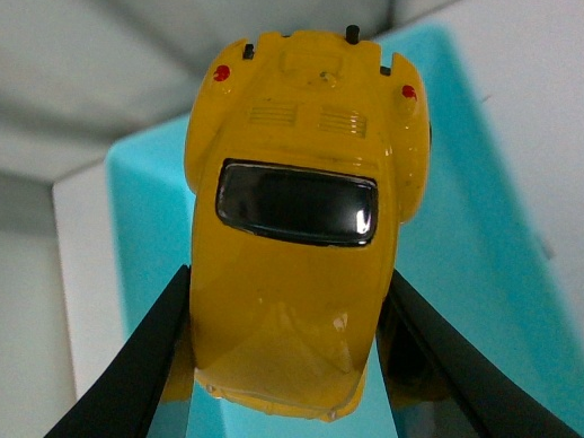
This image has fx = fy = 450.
Which way does the toy have to go in the picture to reach the teal bin near x=471, y=254? Up or down?
Down

The toy stays where it is. Does the teal bin near x=471, y=254 need to be moved left or right to reach it?
Left

compared to the toy, is the teal bin near x=471, y=254 farther from or closer to the camera?
Farther

Does the toy measure over 2 centimetres across? Return a boolean.
True

